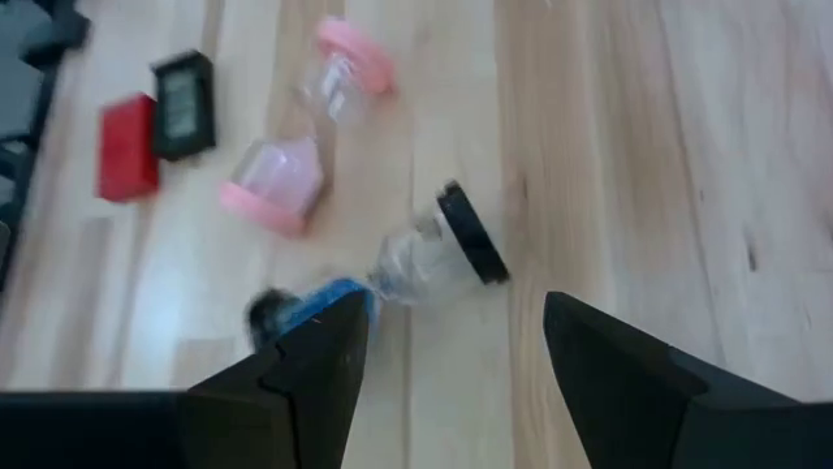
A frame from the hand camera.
Query: If a robot correctly reported which side of the black cap at x=473, y=233 the red block at x=128, y=166 is on, what did it report, left or right?
Result: Left.
Query: If a portrait-mode effect kept the foreground crisp and blurred the background, which of the red block at x=128, y=166 or the black cap at x=473, y=233 would end up sharper?
Result: The black cap.
Query: Relative to the red block at x=128, y=166, does the gripper go away from or toward it when sliding slightly right in the camera's view?
Result: Away from.
